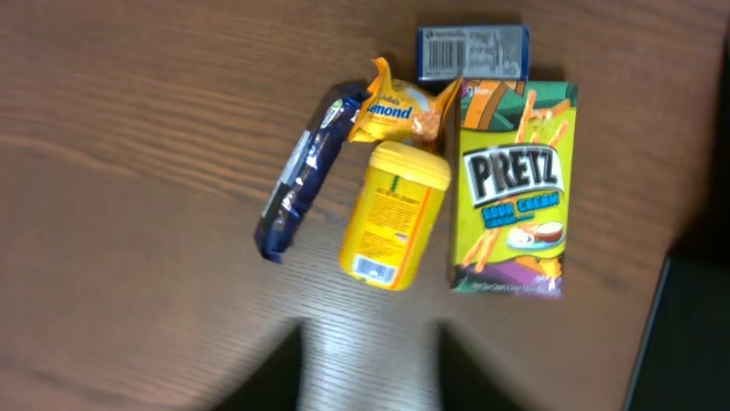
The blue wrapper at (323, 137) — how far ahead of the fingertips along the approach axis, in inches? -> 7.5 in
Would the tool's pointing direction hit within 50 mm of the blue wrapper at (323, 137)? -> yes
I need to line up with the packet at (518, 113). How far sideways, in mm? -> 104 mm right
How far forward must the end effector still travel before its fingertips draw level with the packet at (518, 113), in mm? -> 187 mm
